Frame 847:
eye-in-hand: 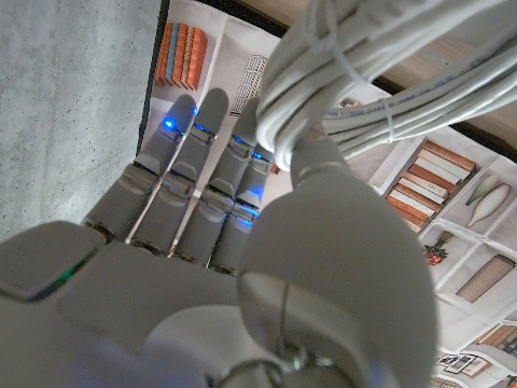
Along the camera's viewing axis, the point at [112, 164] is 796 millimeters out.
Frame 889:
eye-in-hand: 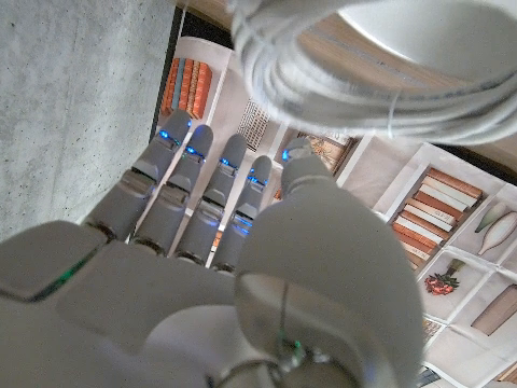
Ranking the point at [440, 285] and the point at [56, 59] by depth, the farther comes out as the point at [440, 285].
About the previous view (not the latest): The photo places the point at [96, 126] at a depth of 600 millimeters.
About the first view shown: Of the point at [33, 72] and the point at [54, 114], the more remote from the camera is the point at [54, 114].
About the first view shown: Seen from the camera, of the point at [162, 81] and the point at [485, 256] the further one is the point at [485, 256].
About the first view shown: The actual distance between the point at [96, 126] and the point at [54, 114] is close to 180 millimeters.
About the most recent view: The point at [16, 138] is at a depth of 329 millimeters.
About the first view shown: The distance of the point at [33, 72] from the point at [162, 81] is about 223 millimeters.
